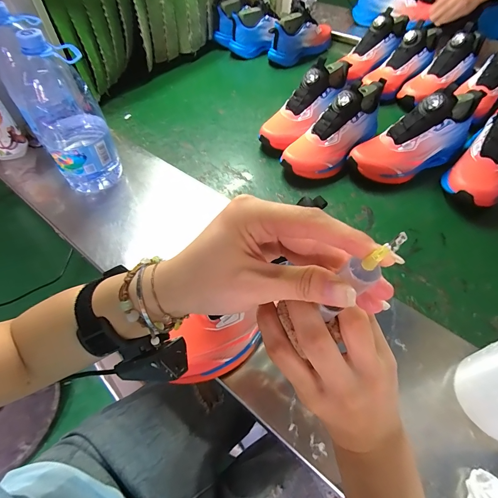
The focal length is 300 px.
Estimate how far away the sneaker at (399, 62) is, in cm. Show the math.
Opposite edges: (441, 32), (381, 95)
True size across the line of sight ≈ 22.6 cm
Size in the image = √((441 - 381)² + (95 - 32)²) = 87 px
Distance from the camera = focal length × true size / size in the image = 300 × 22.6 / 87 = 77.9 cm
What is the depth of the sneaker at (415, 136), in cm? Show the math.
Opposite edges: (363, 177), (483, 93)
True size across the line of sight ≈ 27.9 cm
Size in the image = √((483 - 363)² + (177 - 93)²) = 146 px
Distance from the camera = focal length × true size / size in the image = 300 × 27.9 / 146 = 57.3 cm
